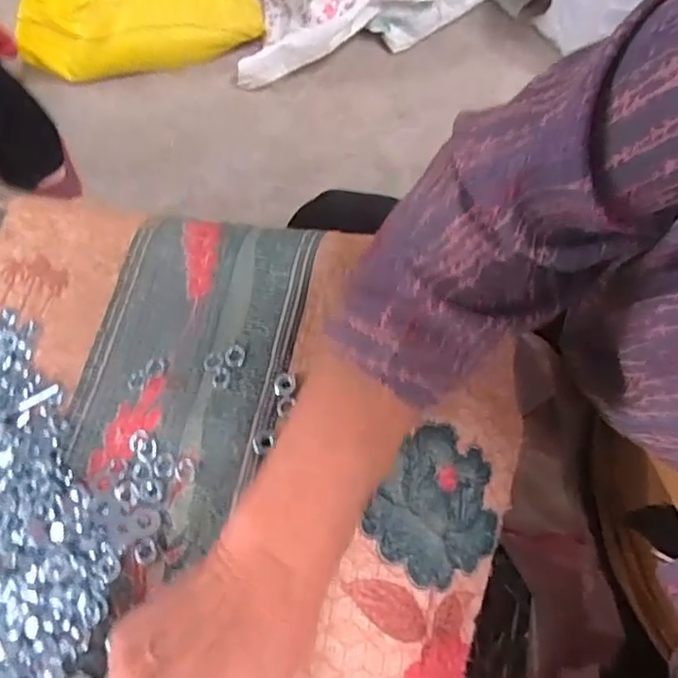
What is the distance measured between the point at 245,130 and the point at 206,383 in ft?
3.14

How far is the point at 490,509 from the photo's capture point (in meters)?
0.37

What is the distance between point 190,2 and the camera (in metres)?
1.28

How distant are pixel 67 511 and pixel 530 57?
51.78 inches

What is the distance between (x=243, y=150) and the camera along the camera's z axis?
1.16m

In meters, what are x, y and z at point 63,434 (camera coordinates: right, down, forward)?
(-0.177, 0.060, 0.367)

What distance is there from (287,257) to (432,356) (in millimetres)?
162

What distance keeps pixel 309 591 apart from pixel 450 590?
10.7cm

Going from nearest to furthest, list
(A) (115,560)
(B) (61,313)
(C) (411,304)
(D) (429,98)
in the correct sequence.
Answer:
(C) (411,304), (A) (115,560), (B) (61,313), (D) (429,98)

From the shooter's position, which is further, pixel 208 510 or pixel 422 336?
pixel 208 510

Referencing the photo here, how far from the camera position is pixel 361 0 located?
1233 mm

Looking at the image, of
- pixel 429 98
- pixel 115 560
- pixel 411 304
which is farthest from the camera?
pixel 429 98

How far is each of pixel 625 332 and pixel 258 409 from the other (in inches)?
8.30

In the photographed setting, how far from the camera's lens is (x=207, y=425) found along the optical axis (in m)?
0.36

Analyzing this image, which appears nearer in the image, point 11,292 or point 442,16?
point 11,292

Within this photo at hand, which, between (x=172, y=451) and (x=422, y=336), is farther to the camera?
(x=172, y=451)

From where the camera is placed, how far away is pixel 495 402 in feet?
1.27

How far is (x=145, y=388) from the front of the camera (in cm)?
38.3

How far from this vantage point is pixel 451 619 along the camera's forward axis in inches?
13.42

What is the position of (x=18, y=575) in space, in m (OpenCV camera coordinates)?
(-0.177, 0.129, 0.314)

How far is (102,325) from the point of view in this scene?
40.4cm

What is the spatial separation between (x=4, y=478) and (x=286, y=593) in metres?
0.19

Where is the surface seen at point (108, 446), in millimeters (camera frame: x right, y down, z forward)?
(-148, 68, 368)
